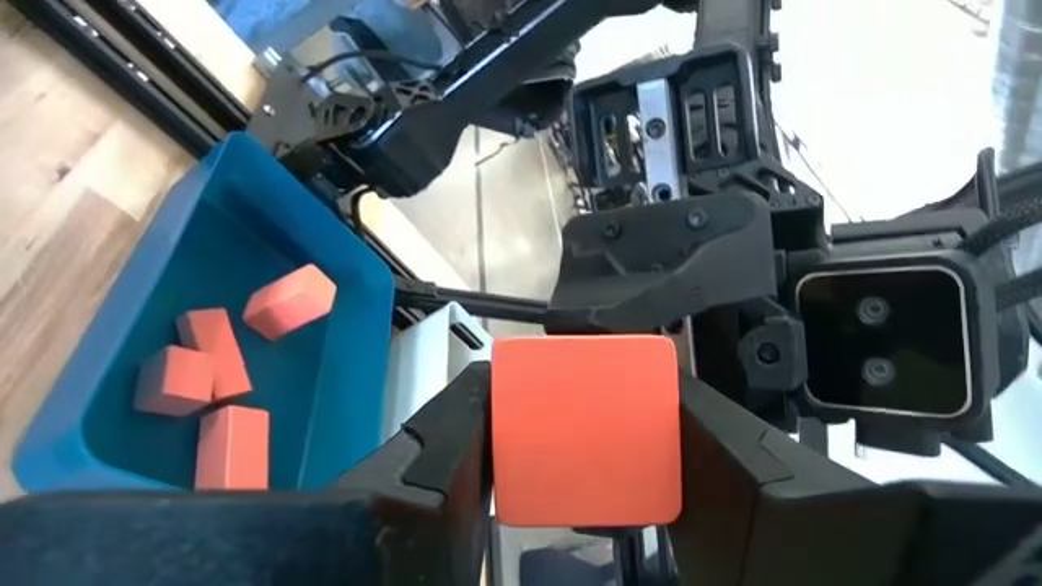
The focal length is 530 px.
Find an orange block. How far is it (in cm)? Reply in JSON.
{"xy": [583, 388], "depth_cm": 8.5}
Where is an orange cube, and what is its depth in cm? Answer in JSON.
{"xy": [175, 376], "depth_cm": 30.4}
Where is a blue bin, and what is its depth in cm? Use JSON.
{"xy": [245, 227], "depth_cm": 43.1}
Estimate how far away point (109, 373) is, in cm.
30.0
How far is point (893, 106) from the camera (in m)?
2.386
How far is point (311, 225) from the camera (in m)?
0.447
